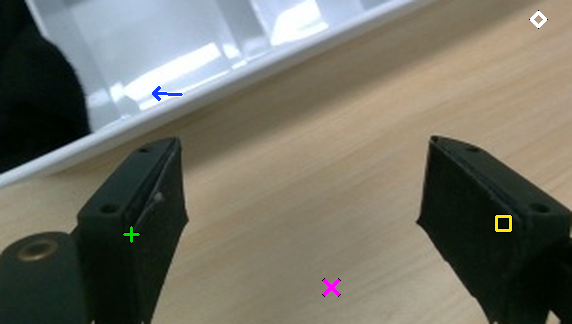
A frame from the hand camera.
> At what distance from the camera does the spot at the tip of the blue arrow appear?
17.2 centimeters
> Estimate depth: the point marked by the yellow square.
7.4 centimeters
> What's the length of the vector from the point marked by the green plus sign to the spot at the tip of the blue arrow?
11.7 centimeters
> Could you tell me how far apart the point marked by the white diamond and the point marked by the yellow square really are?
18.3 centimeters
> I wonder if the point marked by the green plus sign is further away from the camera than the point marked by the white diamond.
no
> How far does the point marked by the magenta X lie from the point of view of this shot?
19.1 centimeters
